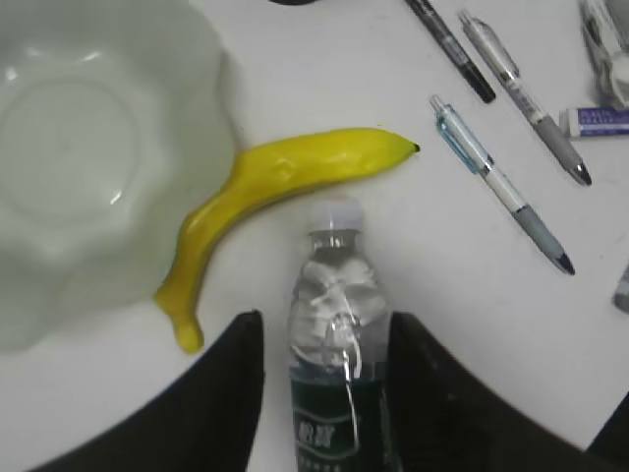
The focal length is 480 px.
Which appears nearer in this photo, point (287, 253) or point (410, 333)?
point (410, 333)

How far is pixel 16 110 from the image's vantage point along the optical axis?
0.297 metres

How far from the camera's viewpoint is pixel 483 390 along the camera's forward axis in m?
0.084

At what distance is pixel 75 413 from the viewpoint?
0.285 m

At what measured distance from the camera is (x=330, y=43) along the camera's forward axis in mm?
316

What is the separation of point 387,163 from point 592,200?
140 millimetres

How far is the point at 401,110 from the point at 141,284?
0.191m

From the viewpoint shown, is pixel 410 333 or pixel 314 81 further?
pixel 314 81

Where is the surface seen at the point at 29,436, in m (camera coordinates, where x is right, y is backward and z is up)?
(-0.166, -0.283, -0.127)

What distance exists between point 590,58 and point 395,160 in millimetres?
157

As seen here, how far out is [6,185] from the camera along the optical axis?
11.54 inches

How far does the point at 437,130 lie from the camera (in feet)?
1.031

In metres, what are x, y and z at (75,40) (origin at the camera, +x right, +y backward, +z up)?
(-0.145, -0.295, 0.107)

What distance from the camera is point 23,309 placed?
260mm

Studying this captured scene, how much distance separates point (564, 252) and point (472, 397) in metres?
0.264

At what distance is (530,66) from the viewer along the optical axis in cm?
32.3

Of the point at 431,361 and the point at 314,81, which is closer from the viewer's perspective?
the point at 431,361
